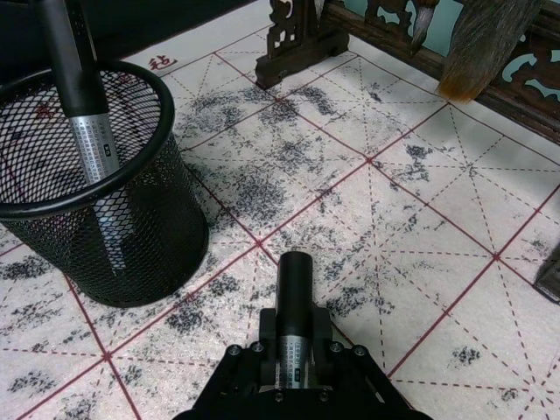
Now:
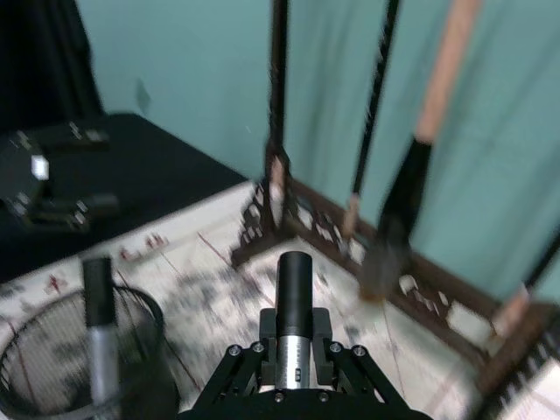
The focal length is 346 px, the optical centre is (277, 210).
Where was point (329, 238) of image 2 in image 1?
[394, 19]
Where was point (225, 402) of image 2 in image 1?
on the gripper
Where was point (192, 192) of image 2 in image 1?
[201, 8]
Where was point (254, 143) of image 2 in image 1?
out of view
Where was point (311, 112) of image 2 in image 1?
out of view
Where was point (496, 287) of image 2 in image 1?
out of view
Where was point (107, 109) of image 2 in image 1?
out of view
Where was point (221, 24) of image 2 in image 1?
out of view
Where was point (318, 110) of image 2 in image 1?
out of view
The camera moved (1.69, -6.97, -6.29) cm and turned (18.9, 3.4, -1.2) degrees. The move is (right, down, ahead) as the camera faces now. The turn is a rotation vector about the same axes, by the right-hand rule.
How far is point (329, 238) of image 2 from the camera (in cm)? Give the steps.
In image 1: (394, 19)
Lens distortion: small
Without the rotation = (394, 19) rotated by (-18.9, -3.4, 1.2) degrees = (362, 153)
Disparity in y = 153 - 238 = -85 px
Pixels from centre = 153 - 210 = -57 px
Depth = (focal length * move down - pixels from centre * move ahead) / disparity = (346 * (-6.97) - (-57) * (-6.29)) / (-85) = (-2411.62 - 358.53) / (-85) = -2770.15 / (-85) = 32.6 cm
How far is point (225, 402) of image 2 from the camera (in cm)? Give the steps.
In image 1: it moves with the camera, so can't triangulate
Depth by eye: about 11.0 cm
